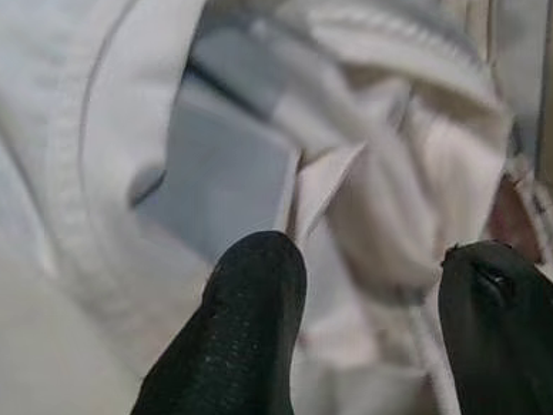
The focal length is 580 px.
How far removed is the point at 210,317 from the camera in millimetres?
75

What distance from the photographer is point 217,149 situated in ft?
0.47

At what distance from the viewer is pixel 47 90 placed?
0.13 m

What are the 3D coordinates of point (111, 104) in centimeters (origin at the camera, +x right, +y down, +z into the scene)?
(-3.6, -2.3, 13.2)

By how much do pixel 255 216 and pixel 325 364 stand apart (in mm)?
39

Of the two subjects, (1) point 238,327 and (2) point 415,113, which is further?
(2) point 415,113

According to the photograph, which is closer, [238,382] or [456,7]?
[238,382]

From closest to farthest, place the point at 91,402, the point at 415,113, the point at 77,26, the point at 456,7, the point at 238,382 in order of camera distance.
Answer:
1. the point at 238,382
2. the point at 91,402
3. the point at 77,26
4. the point at 415,113
5. the point at 456,7

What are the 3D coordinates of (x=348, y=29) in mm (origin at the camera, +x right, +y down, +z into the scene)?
(23, -58, 186)

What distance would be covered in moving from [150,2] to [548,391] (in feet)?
0.42

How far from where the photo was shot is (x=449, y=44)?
0.641 feet

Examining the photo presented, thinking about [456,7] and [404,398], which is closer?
[404,398]

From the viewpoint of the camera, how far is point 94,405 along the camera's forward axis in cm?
10.5

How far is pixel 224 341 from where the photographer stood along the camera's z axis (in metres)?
0.07

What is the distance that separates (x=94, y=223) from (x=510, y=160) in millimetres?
156

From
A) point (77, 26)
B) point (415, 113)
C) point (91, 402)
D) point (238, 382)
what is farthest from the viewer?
point (415, 113)

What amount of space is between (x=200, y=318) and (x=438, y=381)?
0.07m

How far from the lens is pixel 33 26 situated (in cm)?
14.2

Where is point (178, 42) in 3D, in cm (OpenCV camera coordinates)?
(-2.3, -4.0, 14.2)

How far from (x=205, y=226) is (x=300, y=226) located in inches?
0.89

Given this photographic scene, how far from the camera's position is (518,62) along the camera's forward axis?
0.863ft

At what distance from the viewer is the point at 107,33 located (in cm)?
14.1

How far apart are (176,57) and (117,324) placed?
64 mm
